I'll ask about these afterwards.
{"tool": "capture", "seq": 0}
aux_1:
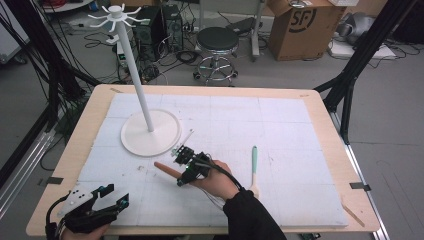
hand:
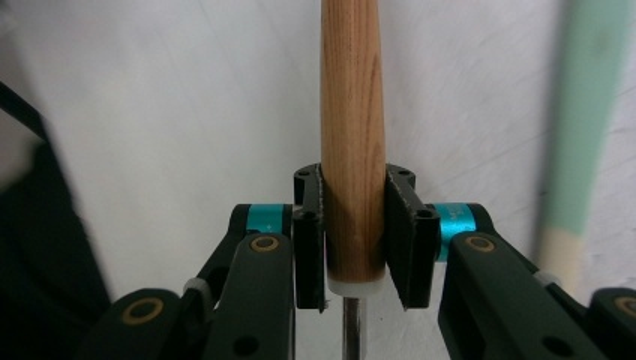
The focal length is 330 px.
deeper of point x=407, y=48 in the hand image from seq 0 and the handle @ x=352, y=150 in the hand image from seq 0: point x=407, y=48 in the hand image from seq 0
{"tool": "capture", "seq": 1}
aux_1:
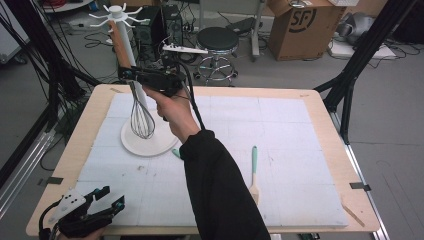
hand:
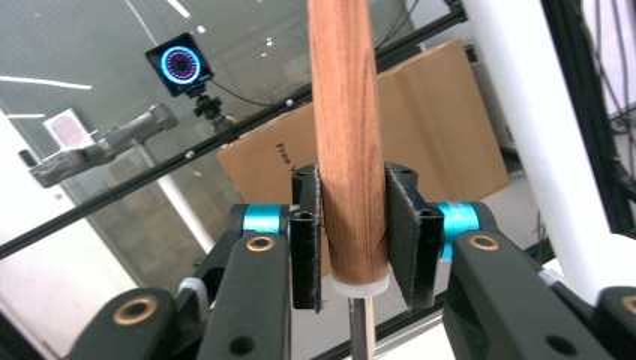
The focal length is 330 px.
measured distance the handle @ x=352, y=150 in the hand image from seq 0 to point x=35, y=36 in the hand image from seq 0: 214 millimeters
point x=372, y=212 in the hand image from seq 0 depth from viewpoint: 89 millimeters
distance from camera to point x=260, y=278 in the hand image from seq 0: 59 millimeters
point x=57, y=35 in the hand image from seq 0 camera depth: 183 millimeters
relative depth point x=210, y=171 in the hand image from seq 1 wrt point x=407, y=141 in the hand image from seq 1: 766 millimeters
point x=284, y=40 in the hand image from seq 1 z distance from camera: 2397 millimeters
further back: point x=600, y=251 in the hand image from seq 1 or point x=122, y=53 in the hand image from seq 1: point x=122, y=53 in the hand image from seq 1
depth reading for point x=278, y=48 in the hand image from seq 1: 2404 millimeters
